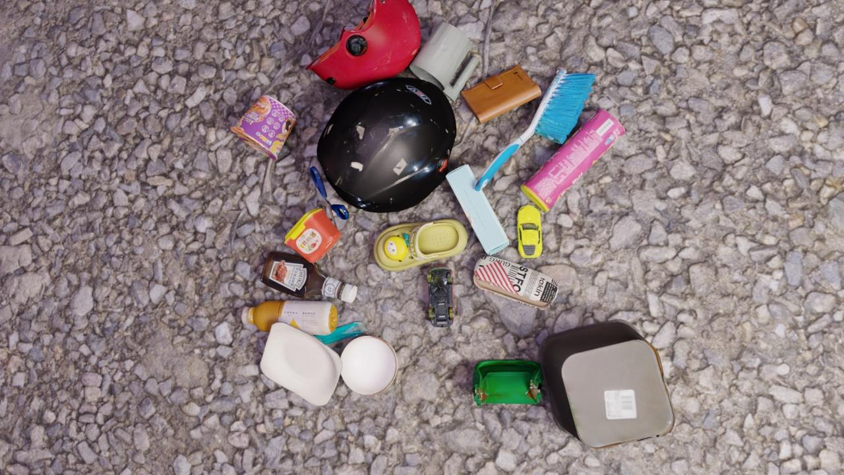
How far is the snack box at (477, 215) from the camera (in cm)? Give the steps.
Opposite edges: (454, 169), (500, 251)
Actual size across the view ~ 18.2 cm
Size in pixels = sqrt((500 - 454)**2 + (251 - 169)**2) = 94 px
Focal length ~ 610 px
Depth = focal length * actual size / size in pixels = 610 * 18.2 / 94 = 118.1 cm
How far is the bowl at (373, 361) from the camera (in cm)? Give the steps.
Opposite edges: (369, 335), (369, 395)
Actual size across the view ~ 11.6 cm
Size in pixels = 395 - 335 = 60 px
Depth = focal length * actual size / size in pixels = 610 * 11.6 / 60 = 117.9 cm
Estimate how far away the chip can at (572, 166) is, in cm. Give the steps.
Opposite edges: (531, 201), (614, 118)
Actual size across the view ~ 22.4 cm
Size in pixels = sqrt((614 - 531)**2 + (201 - 118)**2) = 117 px
Depth = focal length * actual size / size in pixels = 610 * 22.4 / 117 = 116.8 cm
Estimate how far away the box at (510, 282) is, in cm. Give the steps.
Opposite edges: (474, 268), (556, 296)
Actual size across the view ~ 16.8 cm
Size in pixels = sqrt((556 - 474)**2 + (296 - 268)**2) = 87 px
Depth = focal length * actual size / size in pixels = 610 * 16.8 / 87 = 117.8 cm
